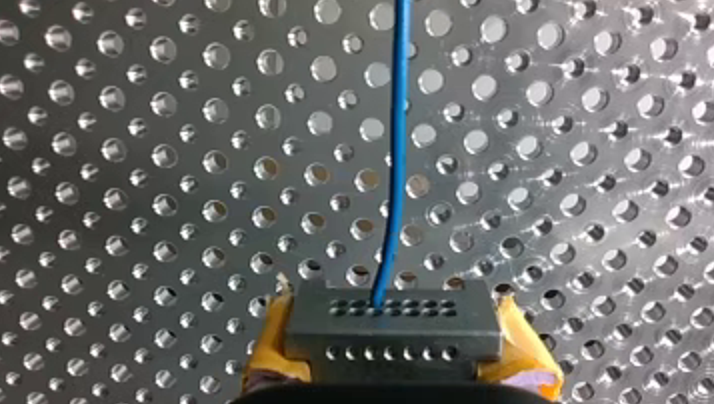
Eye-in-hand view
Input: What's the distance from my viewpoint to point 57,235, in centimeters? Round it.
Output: ~26 cm
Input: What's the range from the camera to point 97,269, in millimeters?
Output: ~260 mm
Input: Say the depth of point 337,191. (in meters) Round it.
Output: ~0.24 m
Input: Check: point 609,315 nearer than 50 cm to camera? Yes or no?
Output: yes
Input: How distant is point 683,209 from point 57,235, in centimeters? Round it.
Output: ~25 cm
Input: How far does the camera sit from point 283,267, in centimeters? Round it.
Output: ~25 cm
